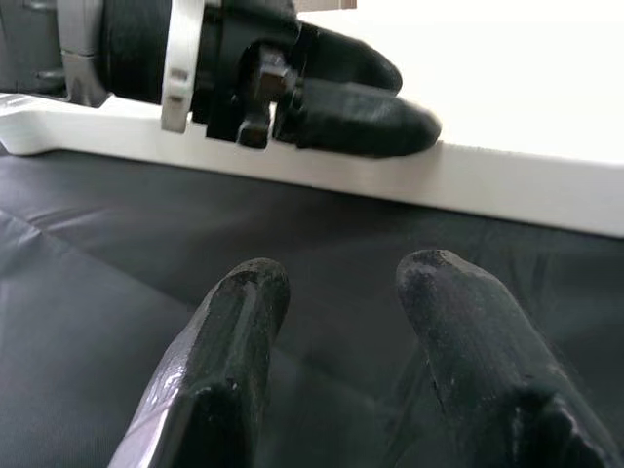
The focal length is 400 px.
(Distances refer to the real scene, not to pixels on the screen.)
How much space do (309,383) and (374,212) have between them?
91mm

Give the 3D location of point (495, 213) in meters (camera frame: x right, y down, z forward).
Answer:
(0.090, -0.008, 0.192)

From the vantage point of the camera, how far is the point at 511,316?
0.216ft

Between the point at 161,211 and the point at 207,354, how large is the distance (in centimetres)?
18.0

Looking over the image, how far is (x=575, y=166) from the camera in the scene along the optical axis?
0.164 m

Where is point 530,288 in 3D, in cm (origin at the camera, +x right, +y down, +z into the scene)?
(8.5, 2.3, 15.2)

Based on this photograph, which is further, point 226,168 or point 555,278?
point 226,168

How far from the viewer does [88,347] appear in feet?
0.525

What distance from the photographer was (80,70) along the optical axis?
12.6cm

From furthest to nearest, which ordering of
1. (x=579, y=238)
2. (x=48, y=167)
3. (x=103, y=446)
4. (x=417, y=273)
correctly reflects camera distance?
1. (x=48, y=167)
2. (x=579, y=238)
3. (x=103, y=446)
4. (x=417, y=273)

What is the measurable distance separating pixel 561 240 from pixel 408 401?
112 millimetres

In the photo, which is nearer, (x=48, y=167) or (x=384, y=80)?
(x=384, y=80)

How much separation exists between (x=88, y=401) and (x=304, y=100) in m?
0.130

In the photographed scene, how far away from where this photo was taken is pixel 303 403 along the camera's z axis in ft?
0.423

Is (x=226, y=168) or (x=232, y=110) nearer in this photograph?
(x=232, y=110)

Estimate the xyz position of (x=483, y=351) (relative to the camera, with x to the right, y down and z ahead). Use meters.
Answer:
(0.027, 0.020, 0.063)

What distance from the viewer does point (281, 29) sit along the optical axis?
132mm

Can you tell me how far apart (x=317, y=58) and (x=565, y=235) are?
0.455 ft

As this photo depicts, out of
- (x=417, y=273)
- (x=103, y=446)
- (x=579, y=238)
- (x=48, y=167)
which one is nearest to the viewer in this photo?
(x=417, y=273)

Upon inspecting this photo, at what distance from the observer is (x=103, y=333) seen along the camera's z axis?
0.164 m

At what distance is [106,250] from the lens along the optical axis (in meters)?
0.206

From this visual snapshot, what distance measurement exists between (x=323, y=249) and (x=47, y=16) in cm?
12.9

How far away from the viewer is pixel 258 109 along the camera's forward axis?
0.438ft
